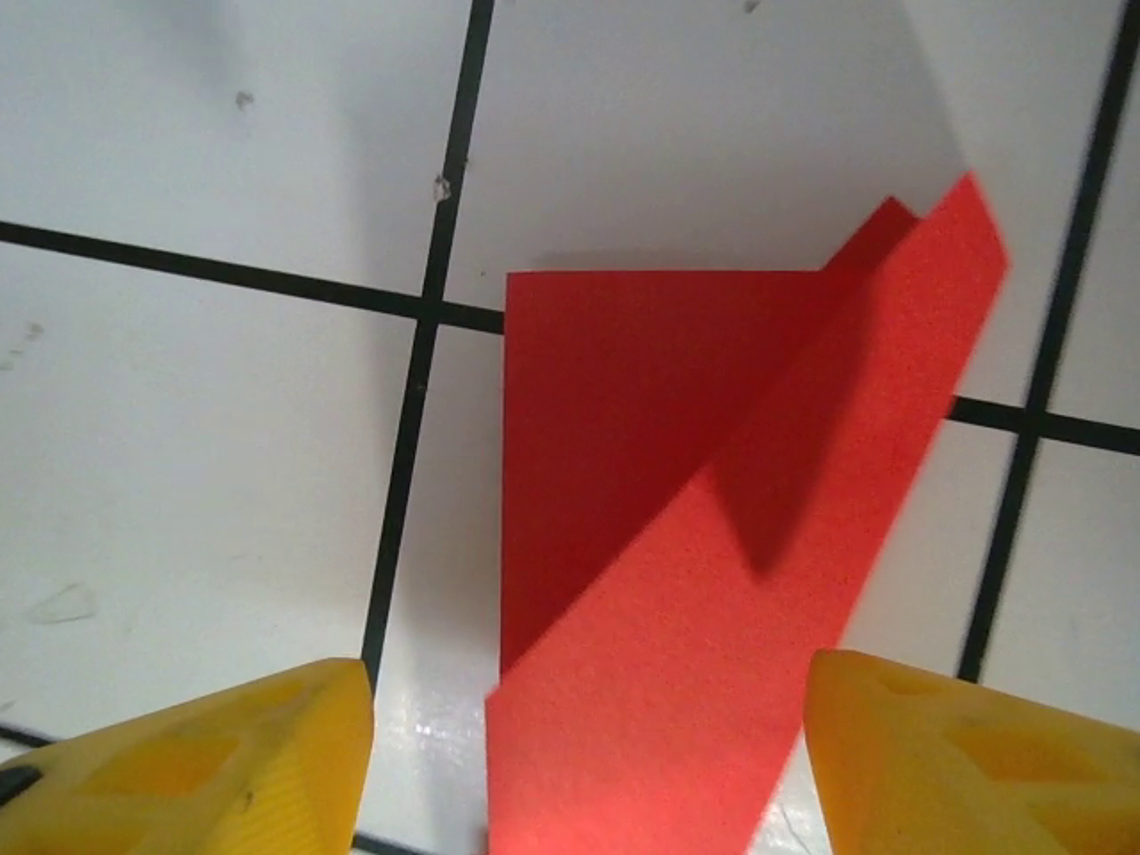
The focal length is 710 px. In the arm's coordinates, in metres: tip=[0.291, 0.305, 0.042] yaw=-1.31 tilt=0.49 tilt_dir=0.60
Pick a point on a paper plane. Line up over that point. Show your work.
Paper plane: at (677, 537)
Where the gripper would land: (612, 633)
Error right in the picture ≈ 0.012 m
Error up in the picture ≈ 0.018 m
Picture right, in the arm's axes = (cos(yaw), sin(yaw)) = (cos(-1.31), sin(-1.31)) = (0.258, -0.966)
Picture up, in the arm's axes = (-sin(yaw), cos(yaw)) = (0.966, 0.258)
Move = error right * picture right + error up * picture up = 0.012 * (0.258, -0.966) + 0.018 * (0.966, 0.258) = (0.020, -0.007) m
Target = tip + move = (0.291, 0.305) + (0.020, -0.007) = (0.311, 0.298) m
Length of the move = sqrt(0.020^2 + (-0.007)^2) = 0.021 m
Already lined up (within 0.02 m)? 0.021 >= 0.02, so no
